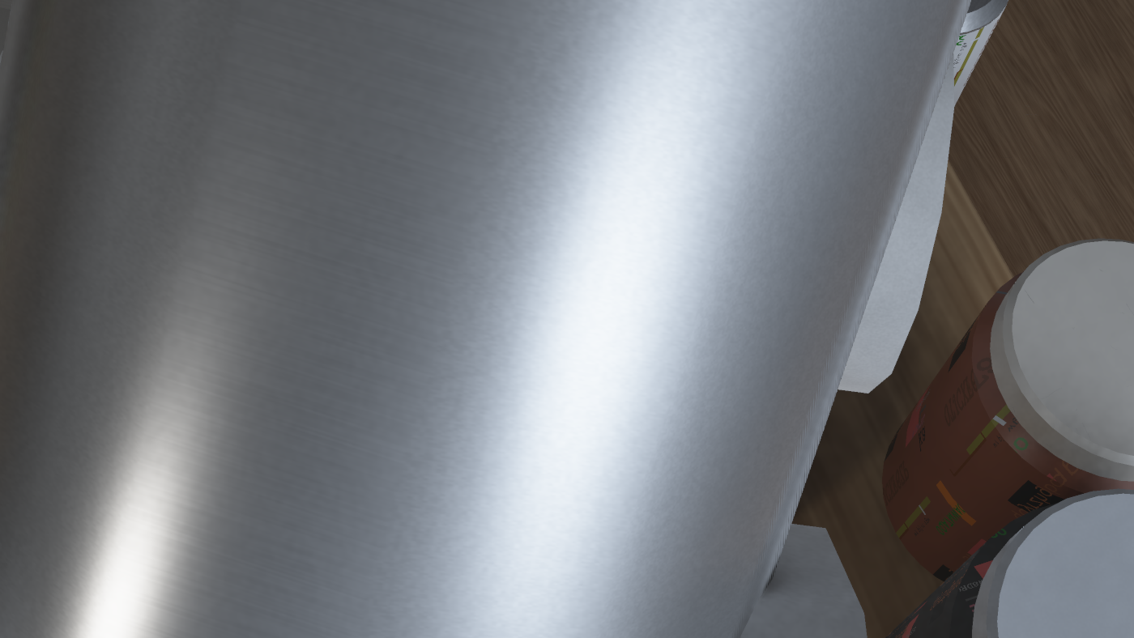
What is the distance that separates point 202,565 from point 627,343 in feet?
0.116

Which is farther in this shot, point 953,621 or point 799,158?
point 953,621

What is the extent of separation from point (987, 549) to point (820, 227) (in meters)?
0.273

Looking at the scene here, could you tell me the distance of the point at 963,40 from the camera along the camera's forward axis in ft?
1.451

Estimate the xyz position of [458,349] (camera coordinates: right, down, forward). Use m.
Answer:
(-0.008, 0.002, 0.097)

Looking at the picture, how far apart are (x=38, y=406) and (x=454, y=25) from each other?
45 millimetres

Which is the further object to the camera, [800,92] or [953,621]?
[953,621]

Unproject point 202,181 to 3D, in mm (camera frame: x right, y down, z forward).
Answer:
(-25, -10, 96)

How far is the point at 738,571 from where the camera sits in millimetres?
118

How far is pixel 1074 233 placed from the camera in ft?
4.726

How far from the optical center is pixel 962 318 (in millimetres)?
540

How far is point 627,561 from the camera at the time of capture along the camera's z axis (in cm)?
10.7

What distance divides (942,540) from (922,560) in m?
0.023

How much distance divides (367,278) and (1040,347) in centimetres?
32.7

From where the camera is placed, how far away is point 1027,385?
0.383 metres

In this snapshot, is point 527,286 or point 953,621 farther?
point 953,621

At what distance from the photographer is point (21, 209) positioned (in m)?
0.107

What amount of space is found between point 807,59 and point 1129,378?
0.320 meters

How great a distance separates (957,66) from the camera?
45.6 cm

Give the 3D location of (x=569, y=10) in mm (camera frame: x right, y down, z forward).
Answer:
(0, -20, 92)

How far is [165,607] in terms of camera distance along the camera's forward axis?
10.3 cm
